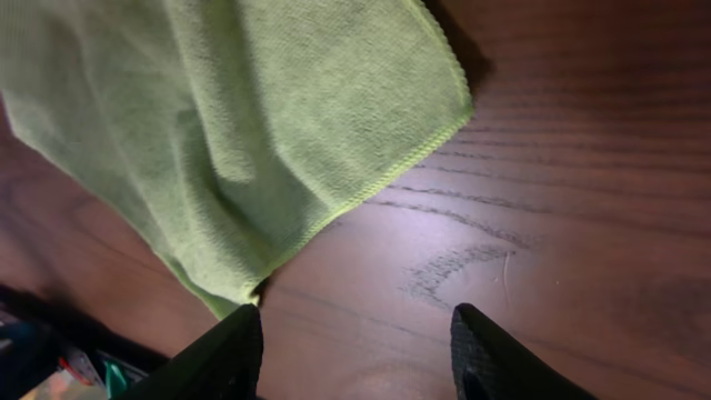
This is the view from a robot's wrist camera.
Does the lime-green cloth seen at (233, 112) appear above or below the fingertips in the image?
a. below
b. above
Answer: b
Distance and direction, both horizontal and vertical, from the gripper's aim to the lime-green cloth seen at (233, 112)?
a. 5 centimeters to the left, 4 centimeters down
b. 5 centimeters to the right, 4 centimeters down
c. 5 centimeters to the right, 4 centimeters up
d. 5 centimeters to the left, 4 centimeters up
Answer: d
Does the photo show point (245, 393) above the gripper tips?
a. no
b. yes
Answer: a
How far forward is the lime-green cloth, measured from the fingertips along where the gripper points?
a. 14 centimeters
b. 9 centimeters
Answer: b
